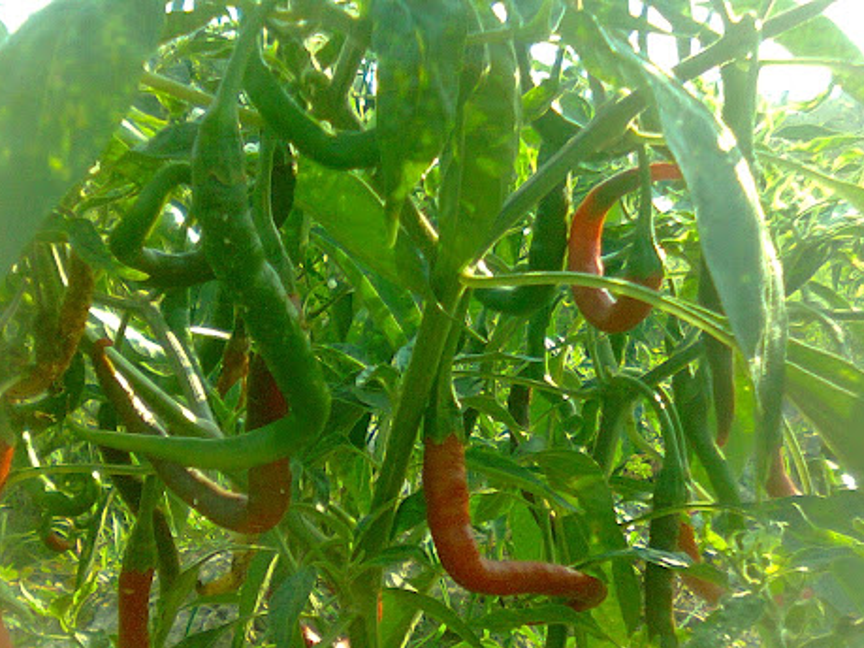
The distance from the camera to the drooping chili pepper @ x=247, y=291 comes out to 53.3 cm.
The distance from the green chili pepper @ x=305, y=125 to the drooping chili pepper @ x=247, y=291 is 5.1 cm.
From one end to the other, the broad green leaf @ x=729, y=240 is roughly 10.3 cm.
